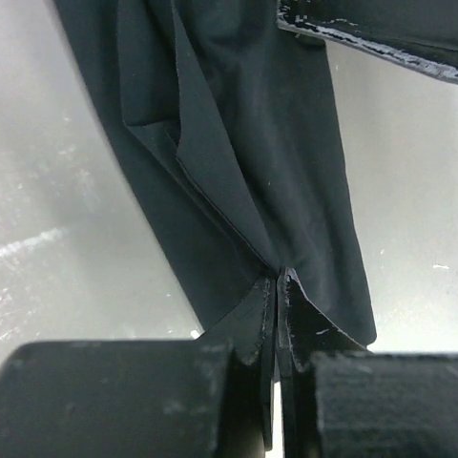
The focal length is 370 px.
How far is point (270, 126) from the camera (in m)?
0.15
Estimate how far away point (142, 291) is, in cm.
15.1
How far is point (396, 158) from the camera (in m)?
0.18
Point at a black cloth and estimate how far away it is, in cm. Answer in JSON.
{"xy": [216, 107], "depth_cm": 13.6}
